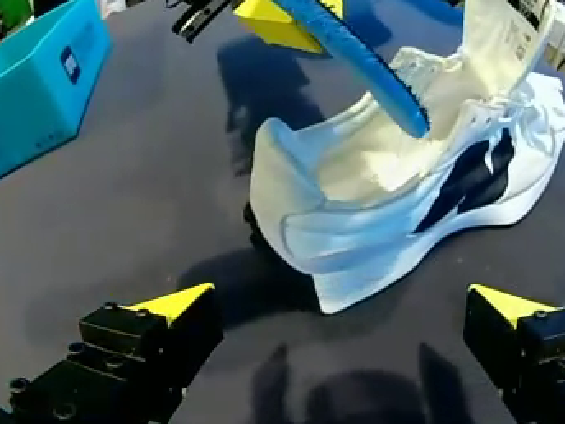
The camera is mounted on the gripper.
<question>How far does the camera sit from point <257, 99>, in cm? Tell me briefly.</question>
<answer>It's roughly 39.0 cm from the lens.</answer>
<question>How much distance separates the camera from point <204, 413>, in cm? Tell me briefly.</question>
<answer>Depth: 19.9 cm.</answer>
<question>How far off is point <511, 347> from whoever took this picture, in cm? Tell me briefly.</question>
<answer>Looks like 7.6 cm.</answer>
<question>For the log: distance between point <204, 413> and point <224, 418>, in cm? Tell me briefly.</question>
<answer>Close to 1.4 cm.</answer>
